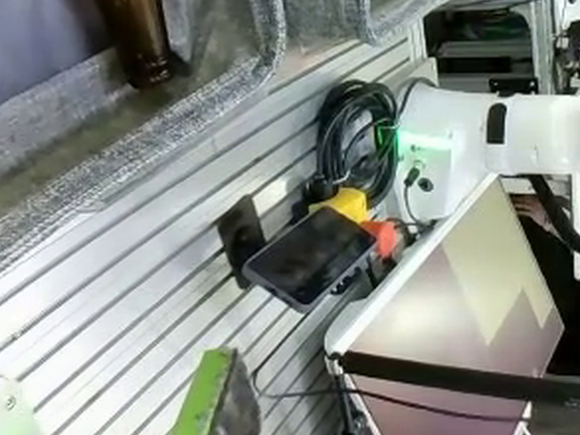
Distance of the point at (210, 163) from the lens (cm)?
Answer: about 68.4 centimetres
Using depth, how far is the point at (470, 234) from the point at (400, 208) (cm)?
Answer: about 19.7 centimetres
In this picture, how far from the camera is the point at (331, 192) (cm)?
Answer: about 83.1 centimetres
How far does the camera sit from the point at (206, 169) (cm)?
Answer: about 68.1 centimetres
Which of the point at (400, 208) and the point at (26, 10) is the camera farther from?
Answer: the point at (400, 208)
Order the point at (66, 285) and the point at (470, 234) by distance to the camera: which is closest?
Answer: the point at (66, 285)
